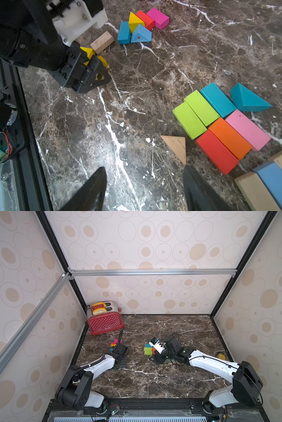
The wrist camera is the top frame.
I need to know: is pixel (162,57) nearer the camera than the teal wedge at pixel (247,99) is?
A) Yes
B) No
B
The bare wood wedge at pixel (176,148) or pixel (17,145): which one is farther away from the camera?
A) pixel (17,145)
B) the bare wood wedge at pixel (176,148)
A
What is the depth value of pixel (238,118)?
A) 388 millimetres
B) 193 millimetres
B
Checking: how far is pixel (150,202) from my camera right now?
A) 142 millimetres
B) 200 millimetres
B
